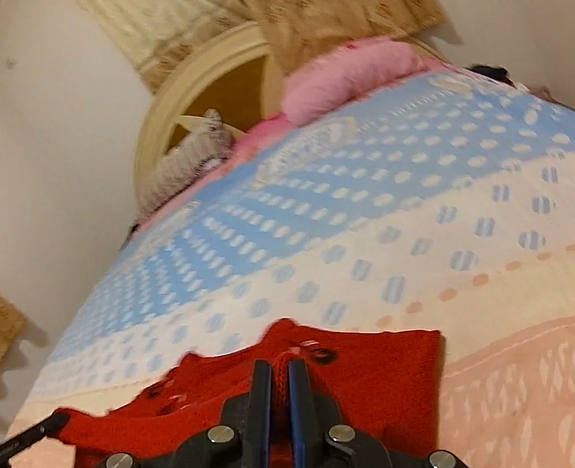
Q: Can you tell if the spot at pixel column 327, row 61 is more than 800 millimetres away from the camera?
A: yes
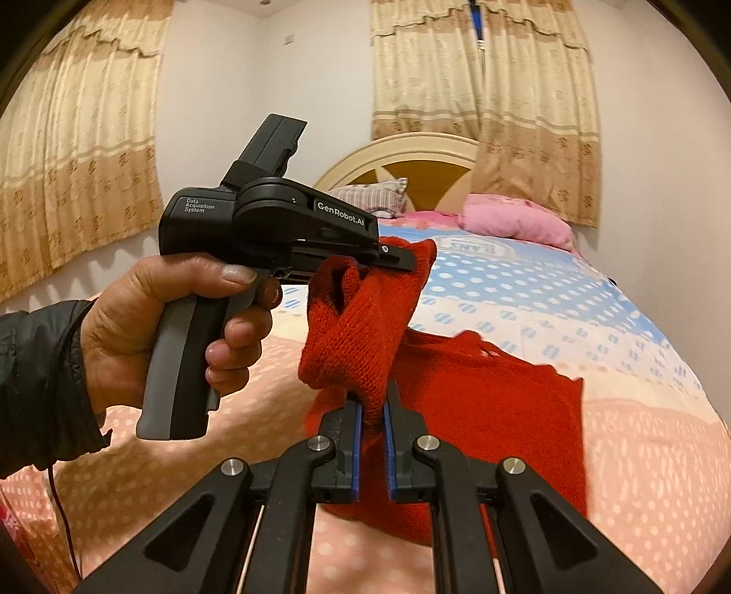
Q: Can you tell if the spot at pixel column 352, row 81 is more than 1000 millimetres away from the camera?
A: yes
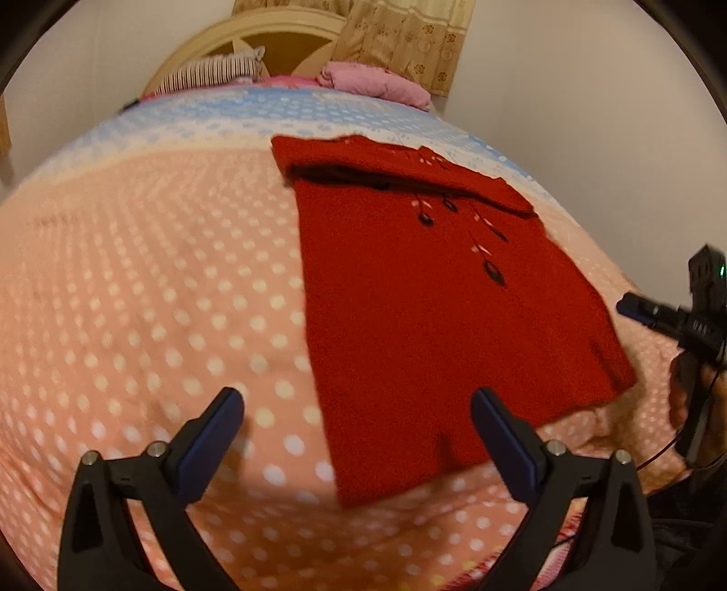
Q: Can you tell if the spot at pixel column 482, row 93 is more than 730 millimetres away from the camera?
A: yes
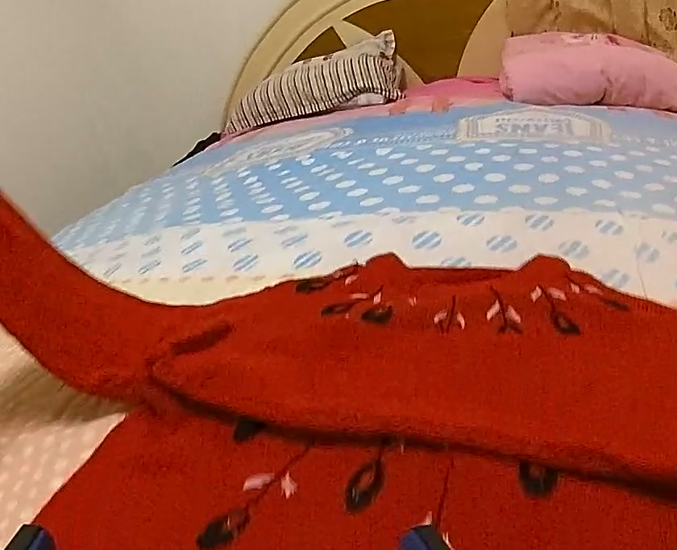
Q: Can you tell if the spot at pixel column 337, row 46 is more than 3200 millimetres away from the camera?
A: no
